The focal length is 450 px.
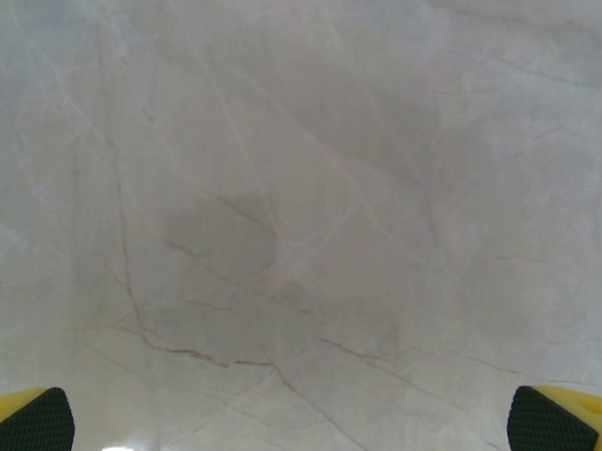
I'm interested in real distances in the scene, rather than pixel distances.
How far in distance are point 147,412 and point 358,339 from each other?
62 mm

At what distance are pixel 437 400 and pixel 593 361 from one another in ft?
0.17

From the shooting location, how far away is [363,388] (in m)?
0.13

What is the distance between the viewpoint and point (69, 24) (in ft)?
0.39

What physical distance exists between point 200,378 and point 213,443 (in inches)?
0.73

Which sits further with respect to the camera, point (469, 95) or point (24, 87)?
point (469, 95)

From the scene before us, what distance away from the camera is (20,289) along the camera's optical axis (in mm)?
113

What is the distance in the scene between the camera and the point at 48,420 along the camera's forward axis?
8.3cm

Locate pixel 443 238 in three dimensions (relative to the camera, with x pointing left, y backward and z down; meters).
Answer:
(-0.042, -0.134, 0.004)

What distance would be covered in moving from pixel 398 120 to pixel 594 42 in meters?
0.07

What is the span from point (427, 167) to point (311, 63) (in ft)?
0.15

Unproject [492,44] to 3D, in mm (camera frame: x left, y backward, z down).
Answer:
(-57, -138, -54)

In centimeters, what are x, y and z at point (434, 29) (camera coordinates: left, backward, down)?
(-3.9, -13.5, -5.8)

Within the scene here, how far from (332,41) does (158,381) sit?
10.6 centimetres

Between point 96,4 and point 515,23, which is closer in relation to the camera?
point 96,4

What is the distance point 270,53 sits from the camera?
0.414 ft

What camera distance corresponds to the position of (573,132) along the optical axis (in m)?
0.14

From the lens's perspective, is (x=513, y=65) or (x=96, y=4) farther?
(x=513, y=65)

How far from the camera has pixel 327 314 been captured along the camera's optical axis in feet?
0.42

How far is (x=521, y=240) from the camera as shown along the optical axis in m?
0.14

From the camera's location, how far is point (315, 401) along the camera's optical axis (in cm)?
12.6
